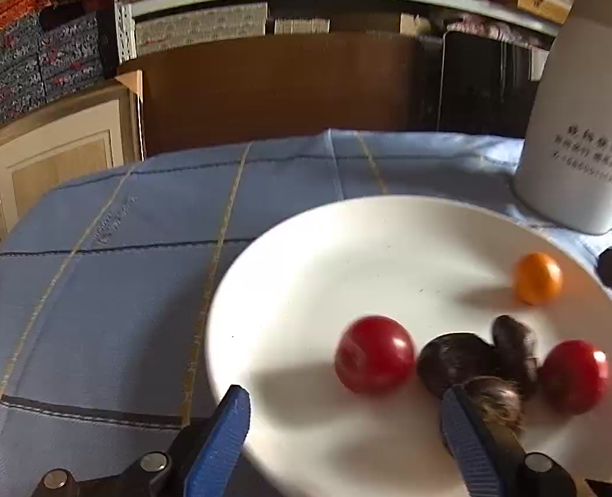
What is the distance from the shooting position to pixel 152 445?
6.01 inches

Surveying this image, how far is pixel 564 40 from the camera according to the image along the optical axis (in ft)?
0.84

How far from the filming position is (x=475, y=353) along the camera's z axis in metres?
0.15

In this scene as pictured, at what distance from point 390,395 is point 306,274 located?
0.327 feet

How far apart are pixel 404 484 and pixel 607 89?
0.38m

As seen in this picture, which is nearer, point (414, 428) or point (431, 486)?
point (431, 486)

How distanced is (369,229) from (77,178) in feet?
1.46

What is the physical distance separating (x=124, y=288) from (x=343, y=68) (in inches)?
36.10

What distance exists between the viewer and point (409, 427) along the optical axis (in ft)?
0.50

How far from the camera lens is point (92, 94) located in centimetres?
84.3

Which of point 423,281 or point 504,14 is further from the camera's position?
point 504,14

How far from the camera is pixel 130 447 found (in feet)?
0.49

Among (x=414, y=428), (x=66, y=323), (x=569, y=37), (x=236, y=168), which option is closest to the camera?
(x=414, y=428)

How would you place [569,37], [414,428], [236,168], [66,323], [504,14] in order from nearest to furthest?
[414,428] < [66,323] < [569,37] < [236,168] < [504,14]

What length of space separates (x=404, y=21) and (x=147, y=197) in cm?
96.9

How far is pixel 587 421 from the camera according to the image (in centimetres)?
13.0

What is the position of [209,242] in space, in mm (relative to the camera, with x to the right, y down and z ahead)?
(-81, -6, 297)

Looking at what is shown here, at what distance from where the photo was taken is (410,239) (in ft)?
0.88

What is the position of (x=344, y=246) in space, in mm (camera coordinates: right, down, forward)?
(27, -1, 257)

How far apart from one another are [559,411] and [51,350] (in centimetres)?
32.4

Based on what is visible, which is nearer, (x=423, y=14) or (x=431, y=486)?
(x=431, y=486)

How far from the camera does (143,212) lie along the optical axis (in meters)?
0.35

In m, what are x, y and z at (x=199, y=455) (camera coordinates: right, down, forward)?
(-0.027, 0.048, 0.074)
